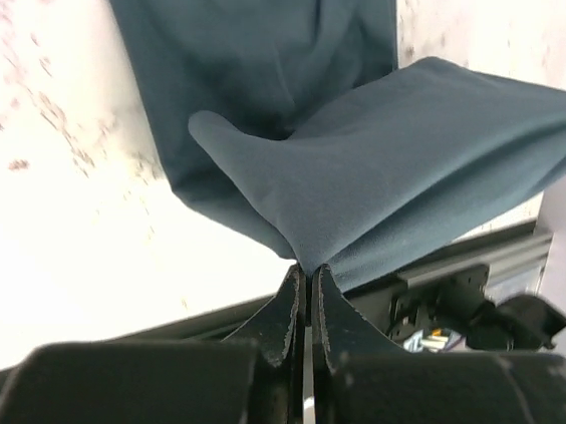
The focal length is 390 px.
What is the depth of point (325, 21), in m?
0.300
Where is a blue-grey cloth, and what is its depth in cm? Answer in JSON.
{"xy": [320, 192], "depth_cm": 17.5}
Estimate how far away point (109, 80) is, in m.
0.250
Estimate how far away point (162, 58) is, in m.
0.255
